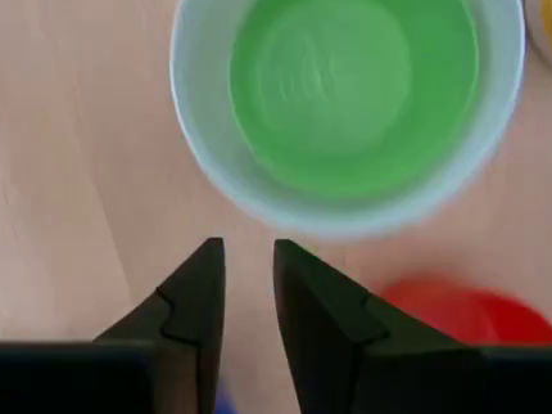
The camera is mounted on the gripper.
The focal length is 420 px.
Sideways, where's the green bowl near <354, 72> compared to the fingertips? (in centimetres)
Looks like 6.7cm right.

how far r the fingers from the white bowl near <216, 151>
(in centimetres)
Around 9.4cm, I'd say.

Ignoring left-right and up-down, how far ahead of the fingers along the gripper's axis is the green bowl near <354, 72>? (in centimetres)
14.6cm from the fingertips.

